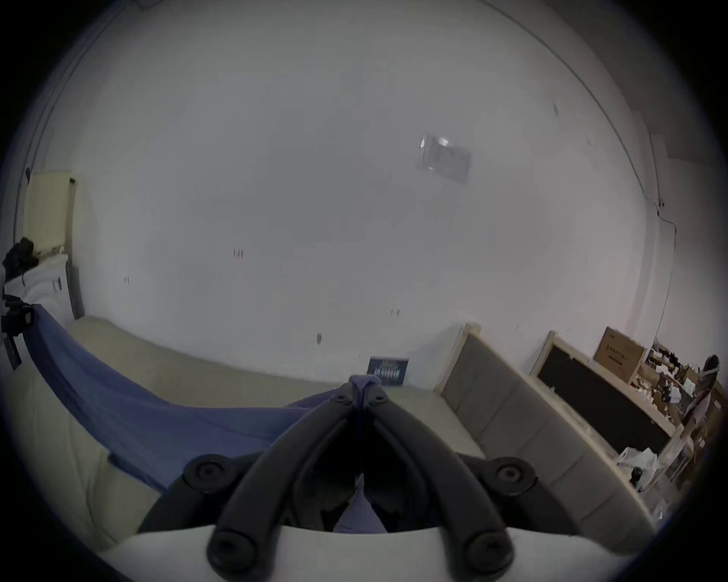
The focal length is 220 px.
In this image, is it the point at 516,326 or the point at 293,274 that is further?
the point at 516,326

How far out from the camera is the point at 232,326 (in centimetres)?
71.2

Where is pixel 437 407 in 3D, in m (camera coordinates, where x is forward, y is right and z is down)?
(0.754, 0.293, 0.463)

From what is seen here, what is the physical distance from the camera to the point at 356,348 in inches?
32.35

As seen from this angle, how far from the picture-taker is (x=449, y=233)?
2.474ft

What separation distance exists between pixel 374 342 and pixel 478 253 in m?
0.556

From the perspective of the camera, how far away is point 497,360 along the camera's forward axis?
61.2cm

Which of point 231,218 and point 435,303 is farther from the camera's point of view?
point 435,303

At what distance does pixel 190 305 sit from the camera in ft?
2.162

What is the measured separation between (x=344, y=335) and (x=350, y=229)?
387 millimetres

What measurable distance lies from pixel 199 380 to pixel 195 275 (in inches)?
15.14

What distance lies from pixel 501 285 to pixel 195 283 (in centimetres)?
128.1

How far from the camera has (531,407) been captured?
414 millimetres

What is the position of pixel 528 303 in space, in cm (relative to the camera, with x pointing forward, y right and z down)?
(93.5, 87.5, 6.5)

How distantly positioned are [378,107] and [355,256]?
559 mm

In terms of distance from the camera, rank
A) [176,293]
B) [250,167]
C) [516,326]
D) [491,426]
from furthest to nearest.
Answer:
[516,326] > [176,293] > [250,167] > [491,426]

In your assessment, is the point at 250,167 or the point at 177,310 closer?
the point at 250,167

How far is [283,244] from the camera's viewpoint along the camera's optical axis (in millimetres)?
671

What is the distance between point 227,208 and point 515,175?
1184 millimetres

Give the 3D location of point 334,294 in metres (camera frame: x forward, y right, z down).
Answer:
(0.748, -0.102, 0.012)

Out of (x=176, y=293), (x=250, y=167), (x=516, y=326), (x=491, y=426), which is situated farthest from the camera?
(x=516, y=326)

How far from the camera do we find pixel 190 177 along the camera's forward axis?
1.762 feet

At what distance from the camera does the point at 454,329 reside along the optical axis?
34.61 inches
